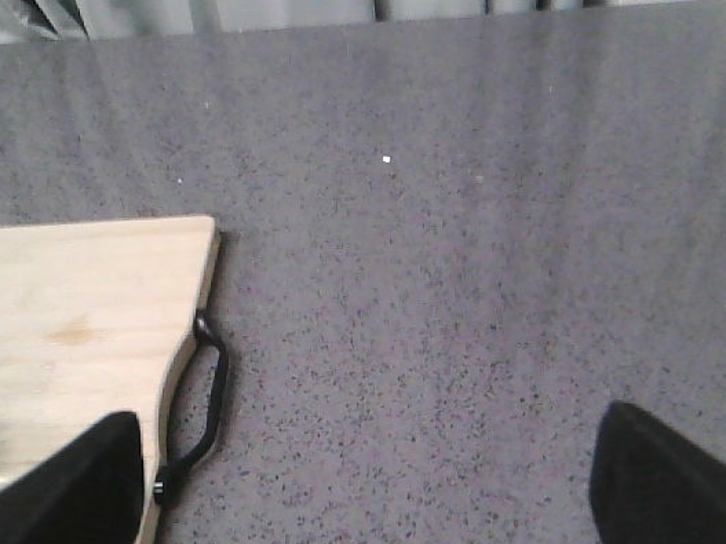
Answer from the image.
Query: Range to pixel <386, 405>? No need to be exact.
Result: Approximately 14 in
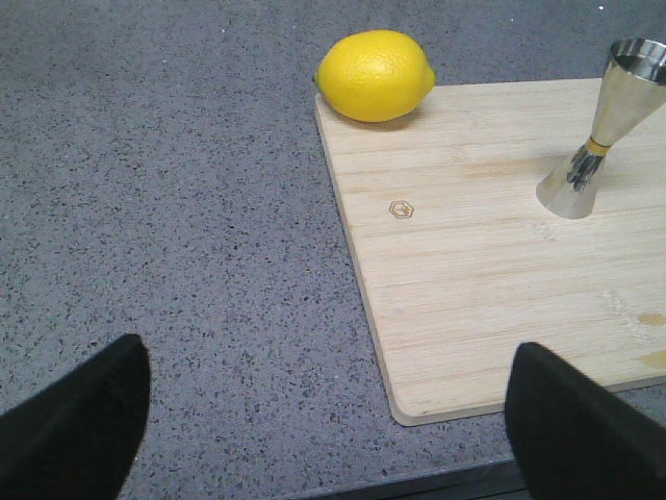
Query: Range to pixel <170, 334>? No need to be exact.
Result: Approximately 12 in
